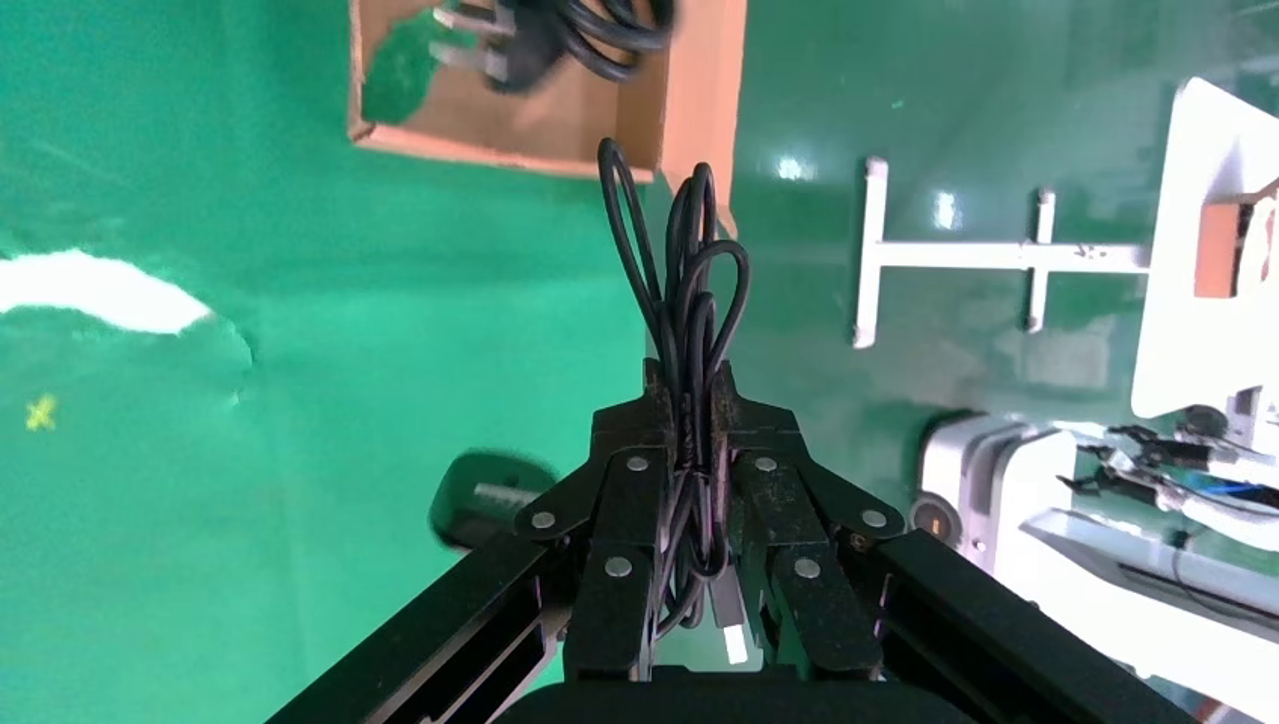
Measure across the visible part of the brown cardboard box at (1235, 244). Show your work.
Actual span ≈ 16.6 cm
Edge pixels: (1230, 296), (1240, 194)
Span in the image = sqrt((1240 - 1230)^2 + (296 - 194)^2) = 102 px
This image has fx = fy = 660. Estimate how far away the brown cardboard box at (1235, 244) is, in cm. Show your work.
Depth = focal length * actual span / span in the image = 660 * 16.6 / 102 = 107.4 cm
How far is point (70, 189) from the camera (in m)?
0.291
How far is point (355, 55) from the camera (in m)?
0.342
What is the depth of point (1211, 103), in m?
1.006
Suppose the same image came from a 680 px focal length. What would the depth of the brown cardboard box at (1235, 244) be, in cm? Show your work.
Depth = focal length * actual span / span in the image = 680 * 16.6 / 102 = 110.7 cm
